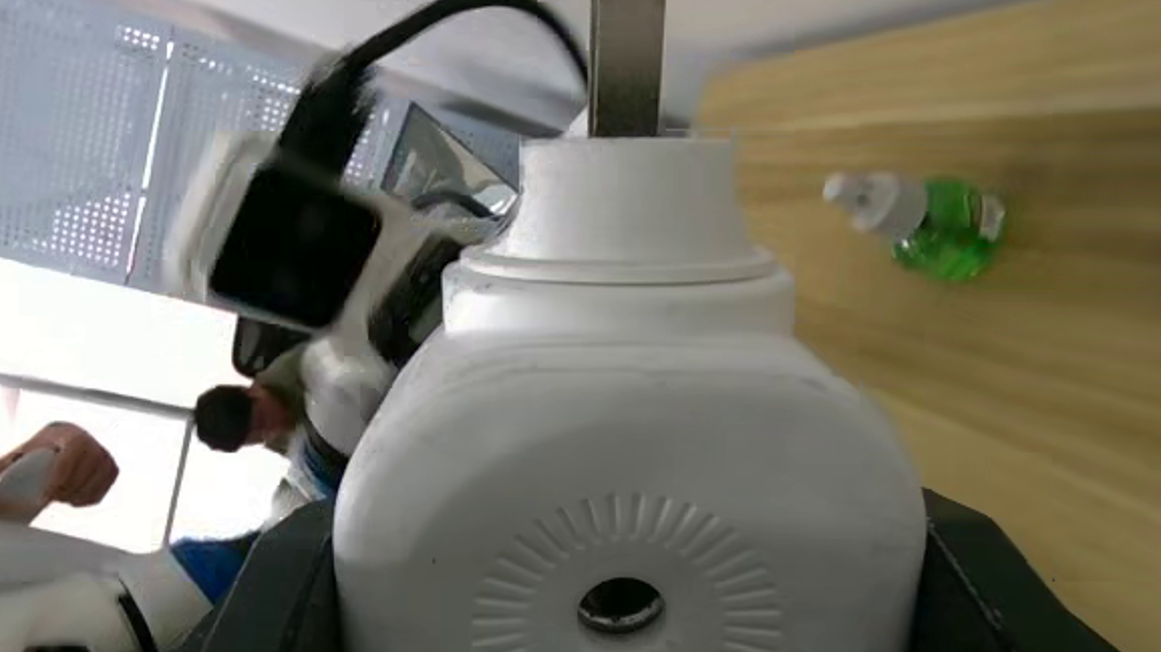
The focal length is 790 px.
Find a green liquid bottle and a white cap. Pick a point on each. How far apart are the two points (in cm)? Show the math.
Green liquid bottle: pixel (942, 224), depth ≈ 34.3 cm
White cap: pixel (884, 204), depth ≈ 33.5 cm
Gap across the image ≈ 3.1 cm
Depth gap = 34.3 − 33.5 = 0.8 cm
Straight-line distance = √(gap across the image² + depth gap²) = √(3.1² + 0.8²) = 3.2 cm
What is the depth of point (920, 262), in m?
0.359
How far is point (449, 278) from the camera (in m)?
0.082
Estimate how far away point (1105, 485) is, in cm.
27.8
